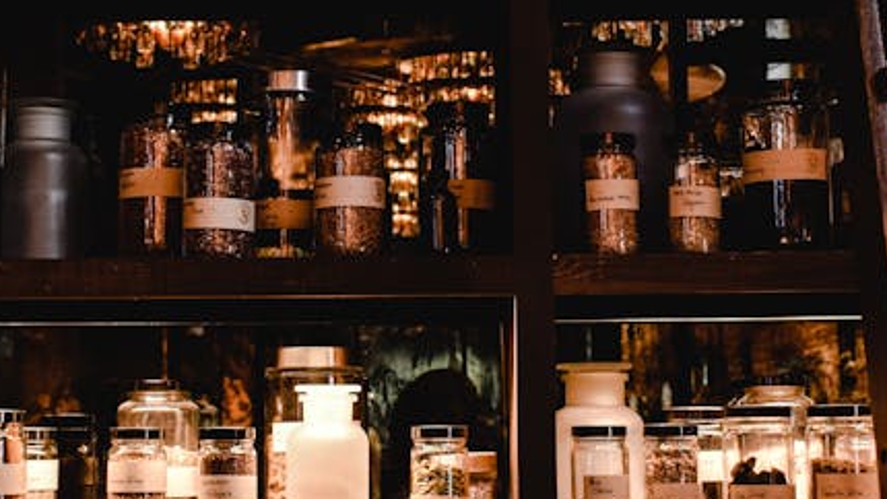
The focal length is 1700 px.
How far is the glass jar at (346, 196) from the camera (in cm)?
199.5
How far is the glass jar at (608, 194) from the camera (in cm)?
200.6
